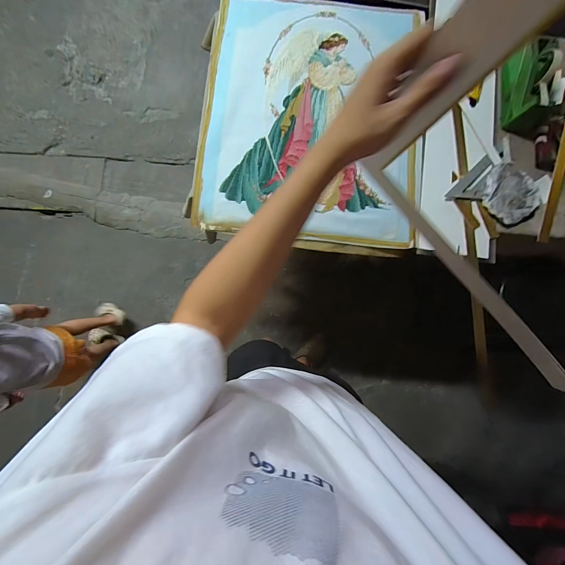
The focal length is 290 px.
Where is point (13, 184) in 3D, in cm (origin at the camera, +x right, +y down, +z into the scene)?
(-138.2, -50.2, 146.6)

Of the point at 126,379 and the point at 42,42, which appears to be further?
the point at 42,42

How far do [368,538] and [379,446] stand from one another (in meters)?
0.190

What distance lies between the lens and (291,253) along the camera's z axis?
148.6 cm

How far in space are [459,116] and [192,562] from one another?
1024mm

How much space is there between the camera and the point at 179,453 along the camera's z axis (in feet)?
0.603

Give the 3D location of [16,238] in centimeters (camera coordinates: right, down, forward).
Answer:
(-135.4, -22.2, 144.3)

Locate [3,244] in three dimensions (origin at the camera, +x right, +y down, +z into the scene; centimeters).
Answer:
(-141.3, -19.1, 143.7)

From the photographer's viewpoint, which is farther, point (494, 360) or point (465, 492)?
point (494, 360)

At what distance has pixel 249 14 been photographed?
0.818m

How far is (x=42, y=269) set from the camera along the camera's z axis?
1426mm

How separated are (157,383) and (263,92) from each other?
818 millimetres

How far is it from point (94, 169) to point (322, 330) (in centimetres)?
146.8

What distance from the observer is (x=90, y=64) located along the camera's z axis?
158.8 centimetres

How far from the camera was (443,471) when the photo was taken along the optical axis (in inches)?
52.77

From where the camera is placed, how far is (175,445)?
18.5 cm

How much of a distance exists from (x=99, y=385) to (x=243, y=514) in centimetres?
13.0

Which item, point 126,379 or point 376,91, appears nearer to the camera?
point 126,379

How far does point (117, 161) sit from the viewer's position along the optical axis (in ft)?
4.988

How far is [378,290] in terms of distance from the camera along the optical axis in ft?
4.830

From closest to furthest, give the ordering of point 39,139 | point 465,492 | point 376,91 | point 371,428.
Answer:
point 376,91
point 371,428
point 465,492
point 39,139

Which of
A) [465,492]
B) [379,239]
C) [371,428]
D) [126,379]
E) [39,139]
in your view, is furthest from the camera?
[39,139]

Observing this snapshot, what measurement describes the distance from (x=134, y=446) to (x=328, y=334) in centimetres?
140.4
